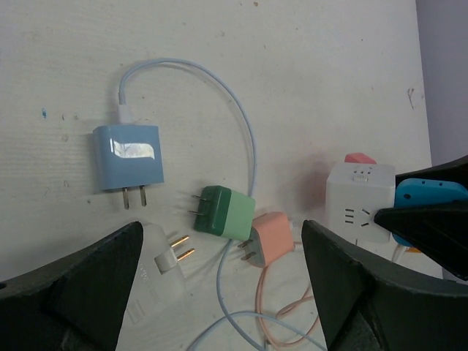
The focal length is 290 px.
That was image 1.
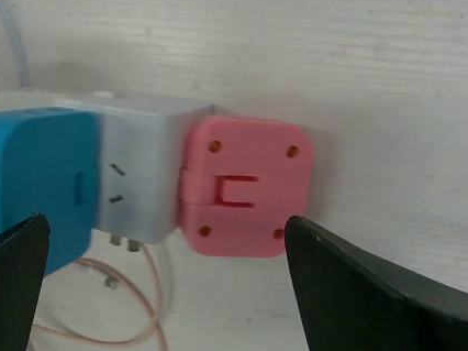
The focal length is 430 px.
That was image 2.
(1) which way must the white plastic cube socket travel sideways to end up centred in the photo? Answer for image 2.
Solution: right
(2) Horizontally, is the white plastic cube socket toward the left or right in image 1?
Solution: right
